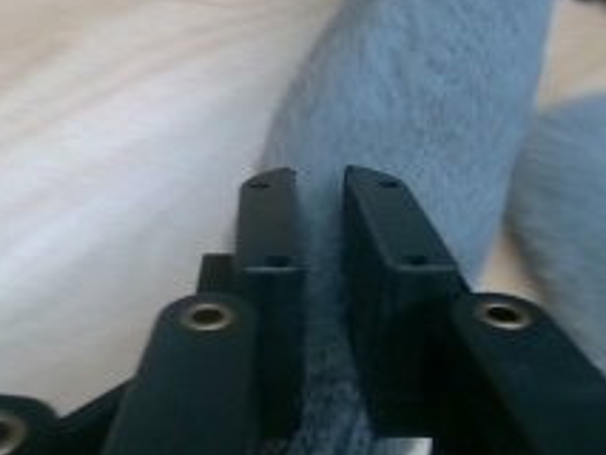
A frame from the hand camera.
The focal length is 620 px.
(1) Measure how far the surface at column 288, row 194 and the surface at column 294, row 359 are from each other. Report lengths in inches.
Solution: About 1.2 inches.
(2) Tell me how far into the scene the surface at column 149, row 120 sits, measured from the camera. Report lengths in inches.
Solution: Somewhere near 7.5 inches.
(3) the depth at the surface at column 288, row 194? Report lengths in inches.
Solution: Looks like 4.1 inches.
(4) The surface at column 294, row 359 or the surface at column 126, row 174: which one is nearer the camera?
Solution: the surface at column 294, row 359
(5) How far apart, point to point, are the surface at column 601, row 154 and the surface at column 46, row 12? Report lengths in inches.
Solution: Around 7.1 inches.
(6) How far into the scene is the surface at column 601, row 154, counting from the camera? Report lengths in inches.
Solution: Roughly 7.7 inches from the viewpoint.
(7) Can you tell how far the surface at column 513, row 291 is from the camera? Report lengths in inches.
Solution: Depth: 7.9 inches.
